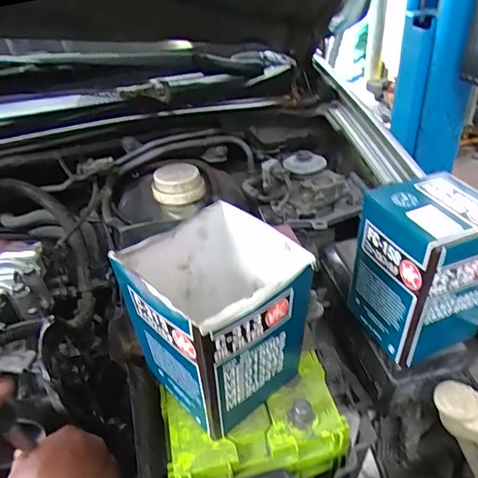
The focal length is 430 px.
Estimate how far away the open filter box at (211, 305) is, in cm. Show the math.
Edge pixels: (183, 221), (267, 399)
Physical size ≈ 17.3 cm
Size in the image = √((267 − 183)² + (399 − 221)²) = 197 px
Distance = focal length × physical size / size in the image = 430 × 17.3 / 197 = 37.8 cm
